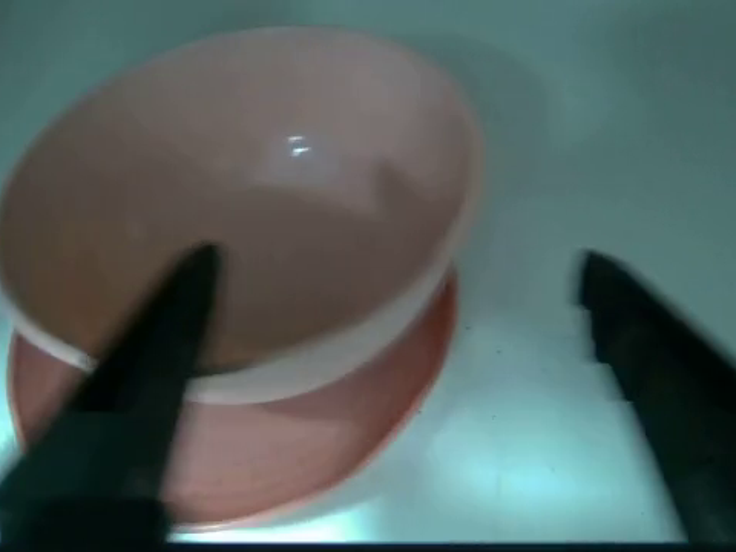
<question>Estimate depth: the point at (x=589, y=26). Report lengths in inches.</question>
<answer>9.3</answer>
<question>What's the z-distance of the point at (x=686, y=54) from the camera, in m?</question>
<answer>0.221</answer>
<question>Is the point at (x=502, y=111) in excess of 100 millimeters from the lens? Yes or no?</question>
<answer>yes</answer>
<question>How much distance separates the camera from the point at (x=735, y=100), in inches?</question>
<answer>8.8</answer>
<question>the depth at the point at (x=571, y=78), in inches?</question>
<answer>8.9</answer>
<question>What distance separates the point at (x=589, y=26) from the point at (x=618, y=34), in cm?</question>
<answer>1.4</answer>
